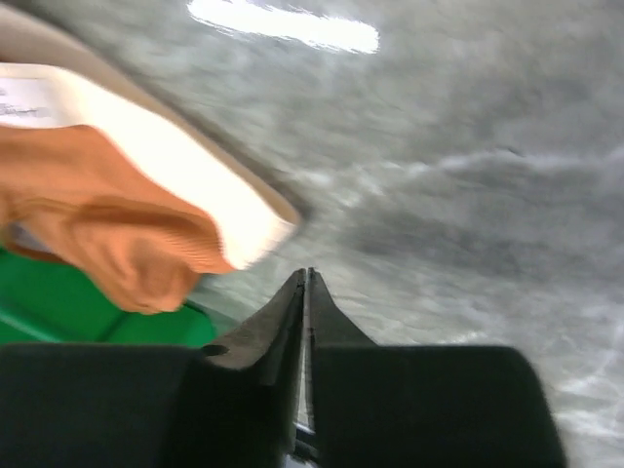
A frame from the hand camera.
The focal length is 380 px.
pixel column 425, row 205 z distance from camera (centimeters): 12.8
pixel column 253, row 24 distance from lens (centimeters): 10.9
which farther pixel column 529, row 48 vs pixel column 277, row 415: pixel column 529, row 48
